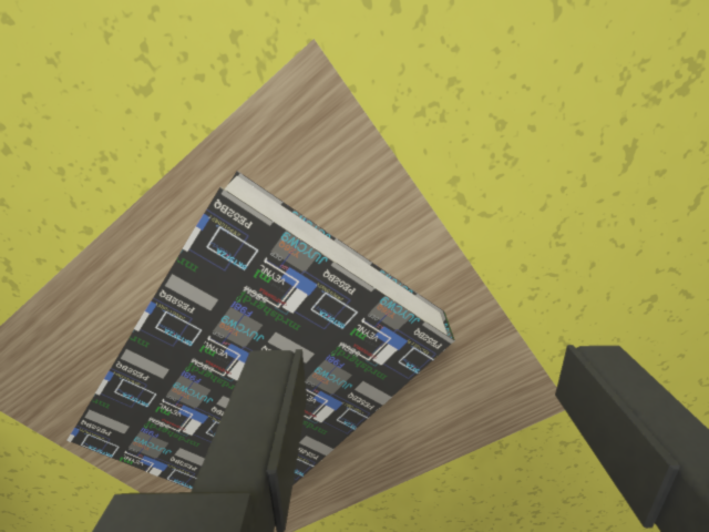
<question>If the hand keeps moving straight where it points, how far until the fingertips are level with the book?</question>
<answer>about 78 mm</answer>
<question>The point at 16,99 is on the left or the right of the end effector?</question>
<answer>left</answer>
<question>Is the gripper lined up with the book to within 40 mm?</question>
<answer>no</answer>
